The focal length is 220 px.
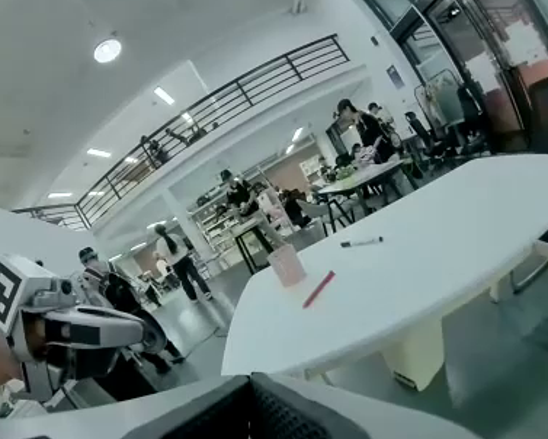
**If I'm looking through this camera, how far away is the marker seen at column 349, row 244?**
approx. 2.3 feet

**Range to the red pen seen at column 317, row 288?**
approx. 1.8 feet

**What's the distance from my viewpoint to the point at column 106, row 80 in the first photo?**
approx. 12.7 feet

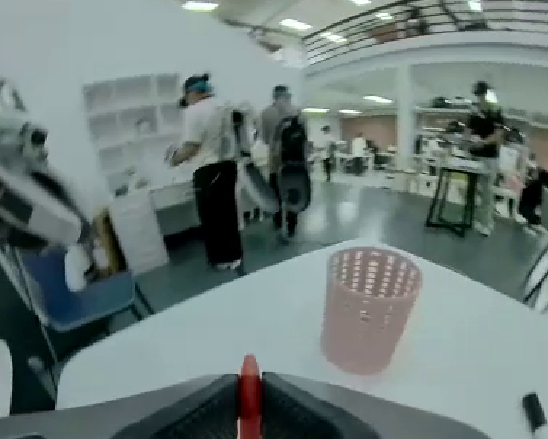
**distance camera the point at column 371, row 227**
approx. 8.4 feet

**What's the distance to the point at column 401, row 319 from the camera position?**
approx. 0.5 feet

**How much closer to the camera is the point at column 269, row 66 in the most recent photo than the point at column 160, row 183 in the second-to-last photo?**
5.5 feet

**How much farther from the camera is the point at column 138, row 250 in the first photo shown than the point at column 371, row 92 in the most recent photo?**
2.2 feet

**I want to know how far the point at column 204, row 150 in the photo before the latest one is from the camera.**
approx. 15.5 feet

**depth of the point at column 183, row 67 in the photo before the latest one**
approx. 15.9 feet

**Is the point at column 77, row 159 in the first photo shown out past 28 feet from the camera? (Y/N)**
N

